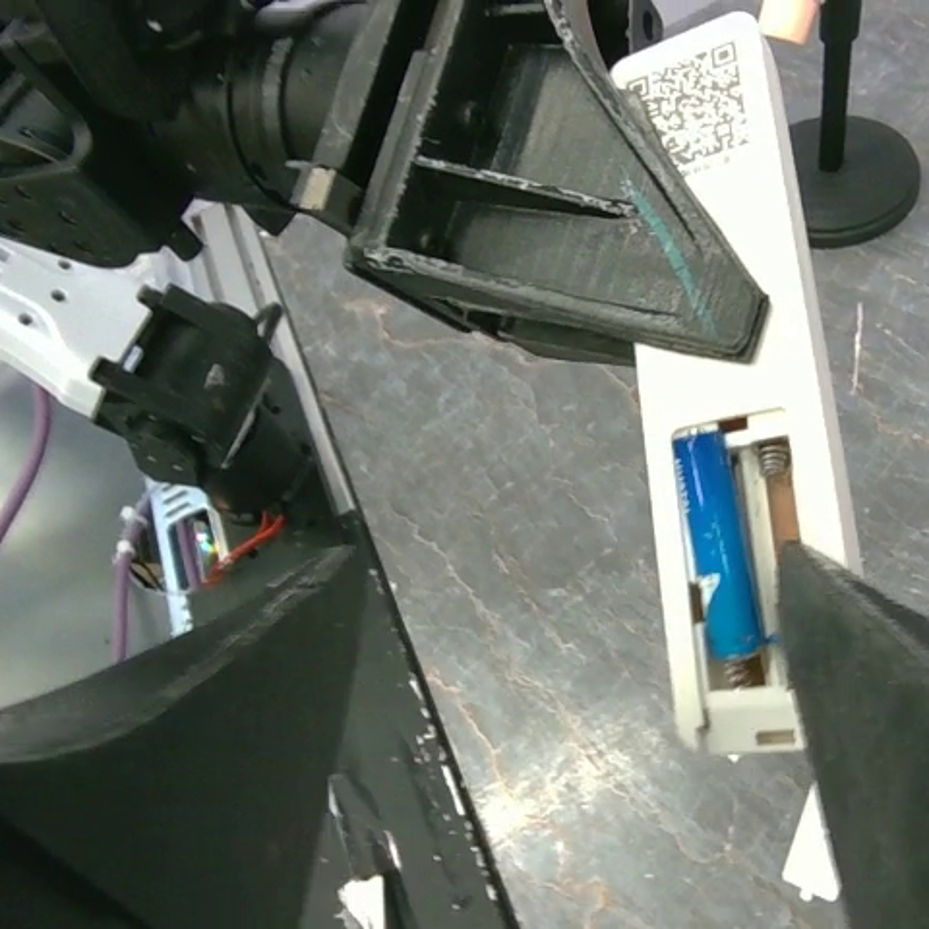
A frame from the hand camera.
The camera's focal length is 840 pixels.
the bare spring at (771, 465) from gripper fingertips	1.7in.
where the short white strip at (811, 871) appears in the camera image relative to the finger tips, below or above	Below.
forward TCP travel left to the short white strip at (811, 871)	0.5in.
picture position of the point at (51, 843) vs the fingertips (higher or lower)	Lower.
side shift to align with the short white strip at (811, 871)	Right: 4.2in.
